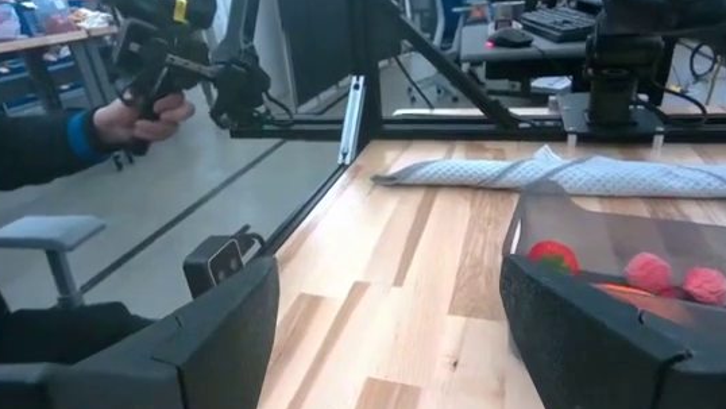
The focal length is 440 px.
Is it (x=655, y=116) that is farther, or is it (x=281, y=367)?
(x=655, y=116)

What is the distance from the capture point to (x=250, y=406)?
0.085 m

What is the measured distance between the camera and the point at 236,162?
3.186 m

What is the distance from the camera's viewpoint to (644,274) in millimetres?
330

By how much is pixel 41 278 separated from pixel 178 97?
6.568ft

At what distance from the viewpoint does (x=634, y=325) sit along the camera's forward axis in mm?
70

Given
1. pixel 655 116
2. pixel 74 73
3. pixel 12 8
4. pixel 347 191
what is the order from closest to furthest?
pixel 347 191
pixel 655 116
pixel 12 8
pixel 74 73

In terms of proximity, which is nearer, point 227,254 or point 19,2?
point 227,254

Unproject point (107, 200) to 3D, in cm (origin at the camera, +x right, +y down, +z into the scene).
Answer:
(-165.0, -2.6, 275.9)

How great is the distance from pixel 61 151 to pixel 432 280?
46.7 centimetres

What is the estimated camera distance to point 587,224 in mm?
359

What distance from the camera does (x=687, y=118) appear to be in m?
0.633

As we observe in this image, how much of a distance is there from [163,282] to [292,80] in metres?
2.448

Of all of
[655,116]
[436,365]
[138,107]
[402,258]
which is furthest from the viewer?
[655,116]

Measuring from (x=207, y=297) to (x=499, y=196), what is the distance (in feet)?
1.560

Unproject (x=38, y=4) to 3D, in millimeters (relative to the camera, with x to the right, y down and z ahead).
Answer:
(-2036, -1253, 2636)

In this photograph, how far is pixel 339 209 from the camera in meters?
0.523

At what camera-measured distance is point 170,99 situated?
19.54 inches

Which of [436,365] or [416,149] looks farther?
[416,149]

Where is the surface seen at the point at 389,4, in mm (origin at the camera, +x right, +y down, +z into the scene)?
(39, -296, 644)

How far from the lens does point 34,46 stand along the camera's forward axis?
2.526 meters

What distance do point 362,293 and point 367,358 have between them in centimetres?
7.4

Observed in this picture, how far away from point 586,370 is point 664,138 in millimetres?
658
